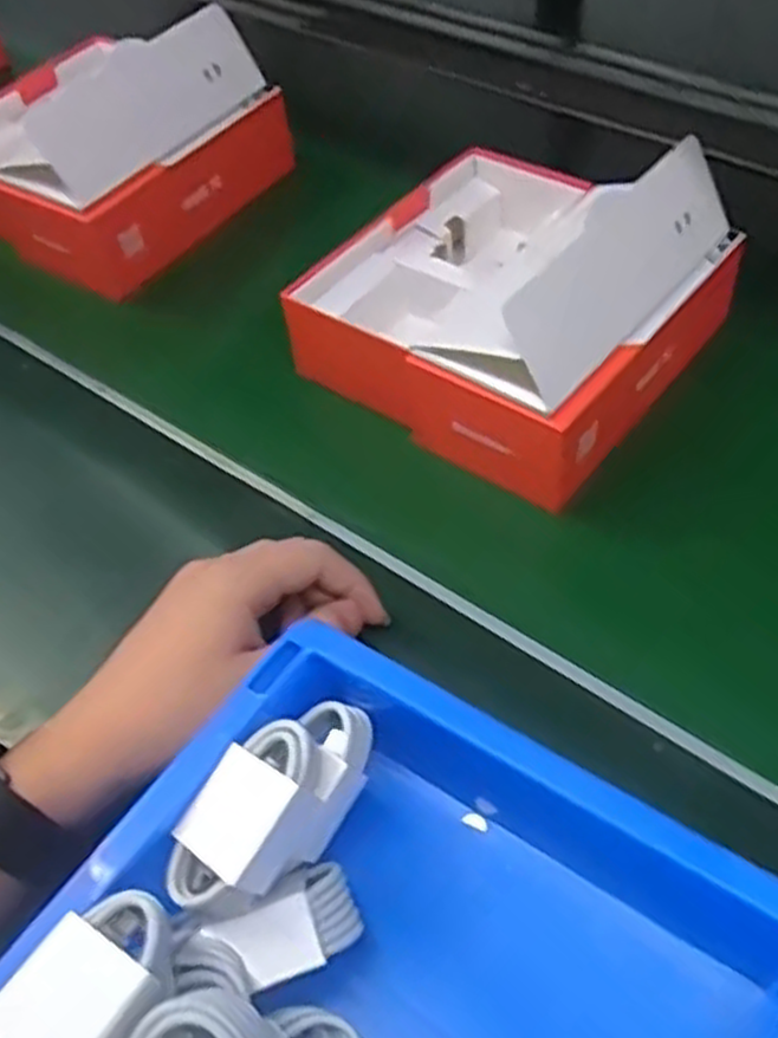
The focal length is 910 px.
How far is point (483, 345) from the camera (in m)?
0.435
